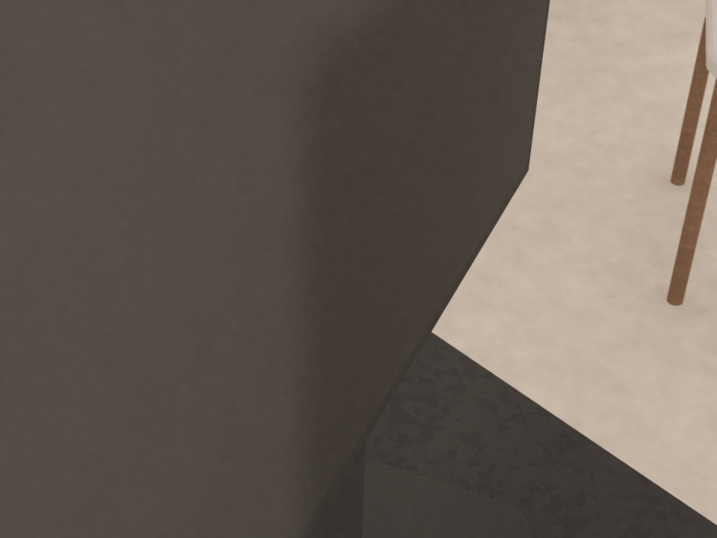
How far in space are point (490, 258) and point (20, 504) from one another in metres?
1.894

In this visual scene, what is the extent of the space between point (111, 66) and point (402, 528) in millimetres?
510

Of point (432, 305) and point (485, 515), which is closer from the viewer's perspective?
point (432, 305)

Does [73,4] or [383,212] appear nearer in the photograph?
[73,4]

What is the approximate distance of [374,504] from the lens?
791mm

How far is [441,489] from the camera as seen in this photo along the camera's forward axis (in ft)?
2.634

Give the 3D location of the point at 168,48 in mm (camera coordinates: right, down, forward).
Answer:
(-54, -62, 349)

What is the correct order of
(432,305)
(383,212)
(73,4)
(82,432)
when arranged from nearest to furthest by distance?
(73,4), (82,432), (383,212), (432,305)

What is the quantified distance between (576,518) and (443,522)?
9.0 centimetres

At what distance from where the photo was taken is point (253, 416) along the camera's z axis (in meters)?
0.489

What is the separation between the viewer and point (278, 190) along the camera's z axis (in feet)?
1.481

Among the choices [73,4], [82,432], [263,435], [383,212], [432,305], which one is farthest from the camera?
[432,305]

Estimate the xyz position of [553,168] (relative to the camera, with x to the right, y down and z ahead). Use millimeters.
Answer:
(385, -199, 2442)

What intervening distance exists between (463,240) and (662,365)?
1.327m

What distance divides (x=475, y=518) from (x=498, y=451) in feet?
0.239

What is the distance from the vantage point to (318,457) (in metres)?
0.584

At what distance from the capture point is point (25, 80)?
0.951 ft

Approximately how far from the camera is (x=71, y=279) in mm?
333

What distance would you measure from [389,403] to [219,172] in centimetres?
50.0

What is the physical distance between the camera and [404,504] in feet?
2.598

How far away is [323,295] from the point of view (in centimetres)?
52.9

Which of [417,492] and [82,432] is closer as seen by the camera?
[82,432]

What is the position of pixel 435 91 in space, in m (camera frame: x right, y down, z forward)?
(0.038, -0.087, 0.605)
